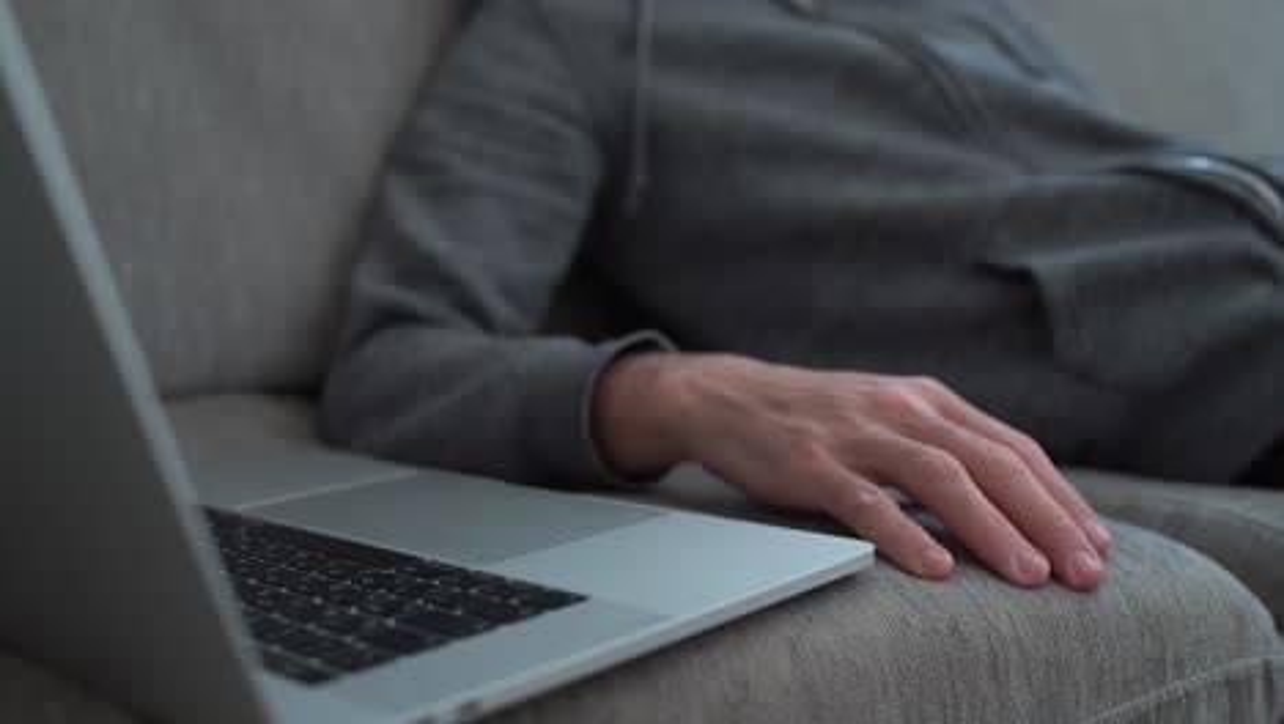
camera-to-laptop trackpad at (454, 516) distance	55.6 cm
